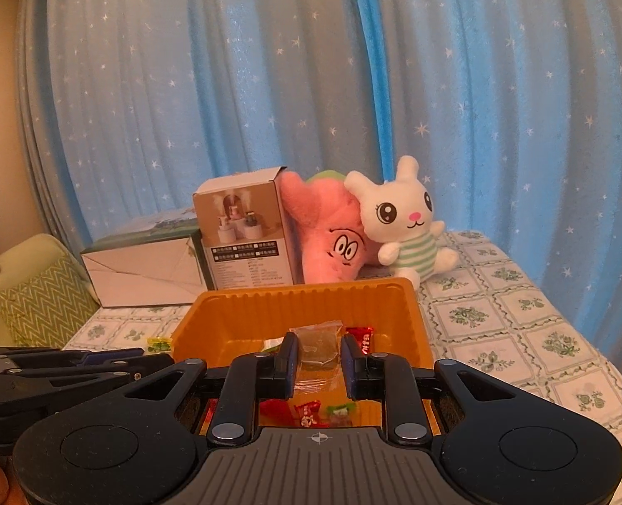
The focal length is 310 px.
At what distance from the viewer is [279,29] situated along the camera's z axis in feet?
1.910

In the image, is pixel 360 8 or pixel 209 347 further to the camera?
pixel 360 8

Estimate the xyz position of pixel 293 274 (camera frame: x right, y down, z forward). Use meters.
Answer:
(-0.028, 0.036, 0.501)

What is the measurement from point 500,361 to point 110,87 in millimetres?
1215

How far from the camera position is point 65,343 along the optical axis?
2.824ft

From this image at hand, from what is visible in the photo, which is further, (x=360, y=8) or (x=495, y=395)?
(x=360, y=8)

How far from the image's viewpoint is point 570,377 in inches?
9.30

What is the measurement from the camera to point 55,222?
110.6cm

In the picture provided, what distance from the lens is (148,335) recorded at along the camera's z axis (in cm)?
44.5

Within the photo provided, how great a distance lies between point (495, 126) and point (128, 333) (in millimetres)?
830

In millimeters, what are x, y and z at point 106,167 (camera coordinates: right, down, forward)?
(-754, -320, 940)

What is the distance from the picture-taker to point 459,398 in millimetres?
63

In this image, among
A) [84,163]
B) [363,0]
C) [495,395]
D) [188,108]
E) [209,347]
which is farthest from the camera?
[84,163]

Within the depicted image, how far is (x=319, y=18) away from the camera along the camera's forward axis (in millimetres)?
488

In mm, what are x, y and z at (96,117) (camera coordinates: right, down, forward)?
(-774, -497, 855)

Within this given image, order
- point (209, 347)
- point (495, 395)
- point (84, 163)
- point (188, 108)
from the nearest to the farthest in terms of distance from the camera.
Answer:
point (495, 395)
point (209, 347)
point (188, 108)
point (84, 163)

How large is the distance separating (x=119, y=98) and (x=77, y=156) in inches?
14.96

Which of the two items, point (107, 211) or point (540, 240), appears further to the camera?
point (107, 211)

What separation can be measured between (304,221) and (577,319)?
2.544 ft

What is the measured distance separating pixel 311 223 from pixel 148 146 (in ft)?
2.119

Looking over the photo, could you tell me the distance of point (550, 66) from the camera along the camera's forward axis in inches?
16.99

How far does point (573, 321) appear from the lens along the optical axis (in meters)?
0.611

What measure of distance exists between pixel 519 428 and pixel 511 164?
2.318 ft
